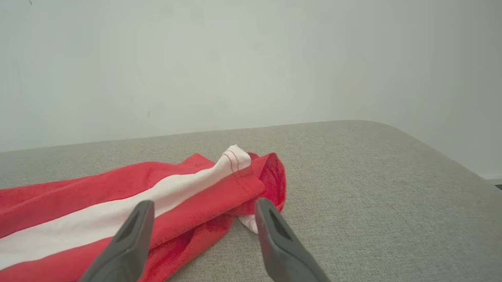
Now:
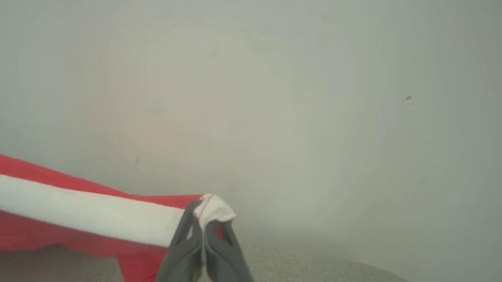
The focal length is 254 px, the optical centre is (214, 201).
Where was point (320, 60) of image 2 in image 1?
out of view
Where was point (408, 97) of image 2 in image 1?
out of view
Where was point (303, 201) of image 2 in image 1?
[271, 98]
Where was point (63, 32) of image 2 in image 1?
[59, 30]
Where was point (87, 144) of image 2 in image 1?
[98, 114]
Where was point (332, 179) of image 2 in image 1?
[284, 72]
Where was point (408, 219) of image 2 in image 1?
[348, 82]
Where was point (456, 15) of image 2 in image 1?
out of view
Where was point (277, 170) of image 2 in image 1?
[243, 80]
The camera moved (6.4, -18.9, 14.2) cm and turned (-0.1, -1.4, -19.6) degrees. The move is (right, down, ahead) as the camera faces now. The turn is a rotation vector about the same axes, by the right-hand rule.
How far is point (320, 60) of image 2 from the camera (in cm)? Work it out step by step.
In image 1: out of view, so can't triangulate
Estimated depth ≈ 34.7 cm
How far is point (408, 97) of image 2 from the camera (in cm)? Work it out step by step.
In image 1: out of view, so can't triangulate
Estimated depth ≈ 34.8 cm
